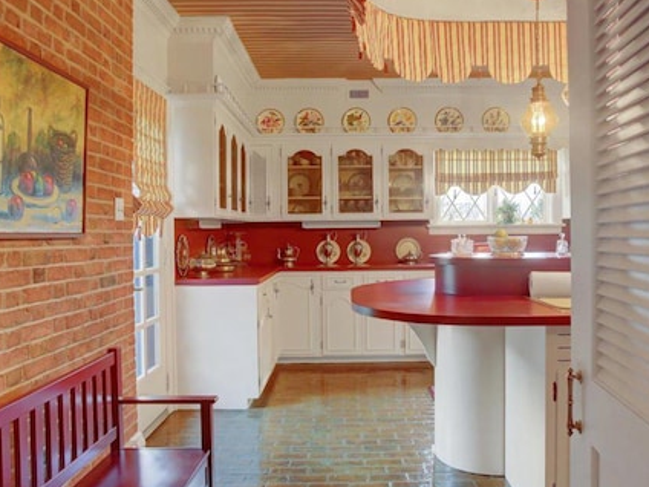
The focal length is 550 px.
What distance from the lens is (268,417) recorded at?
3892 millimetres

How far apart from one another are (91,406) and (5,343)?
0.50 meters

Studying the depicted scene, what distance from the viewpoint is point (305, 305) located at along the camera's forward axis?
5.37 metres

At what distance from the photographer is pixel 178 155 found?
3.98m

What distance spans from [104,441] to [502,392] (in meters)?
1.87

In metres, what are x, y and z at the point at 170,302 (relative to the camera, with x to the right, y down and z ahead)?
(-1.08, 0.42, 3.96)

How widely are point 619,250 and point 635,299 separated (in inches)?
3.7

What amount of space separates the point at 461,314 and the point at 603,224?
137 cm

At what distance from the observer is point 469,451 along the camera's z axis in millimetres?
2897

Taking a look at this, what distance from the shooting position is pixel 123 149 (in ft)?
9.44

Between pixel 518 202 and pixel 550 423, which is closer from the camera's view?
pixel 550 423

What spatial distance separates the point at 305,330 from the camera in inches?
211

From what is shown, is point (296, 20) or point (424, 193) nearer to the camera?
point (296, 20)

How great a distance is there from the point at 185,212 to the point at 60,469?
2245mm

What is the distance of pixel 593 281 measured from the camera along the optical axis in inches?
40.4

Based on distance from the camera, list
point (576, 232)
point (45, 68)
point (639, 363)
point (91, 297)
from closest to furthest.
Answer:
1. point (639, 363)
2. point (576, 232)
3. point (45, 68)
4. point (91, 297)

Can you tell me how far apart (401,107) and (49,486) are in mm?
4730

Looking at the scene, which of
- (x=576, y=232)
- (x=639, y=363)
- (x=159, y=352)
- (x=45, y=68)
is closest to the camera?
(x=639, y=363)

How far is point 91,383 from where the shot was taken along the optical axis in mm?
2271

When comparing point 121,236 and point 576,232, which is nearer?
point 576,232

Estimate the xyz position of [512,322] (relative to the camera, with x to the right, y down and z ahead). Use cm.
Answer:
(76, 32, 220)

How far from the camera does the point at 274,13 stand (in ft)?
12.7

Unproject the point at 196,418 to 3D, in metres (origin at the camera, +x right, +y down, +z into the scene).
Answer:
(-0.89, 1.22, 3.91)
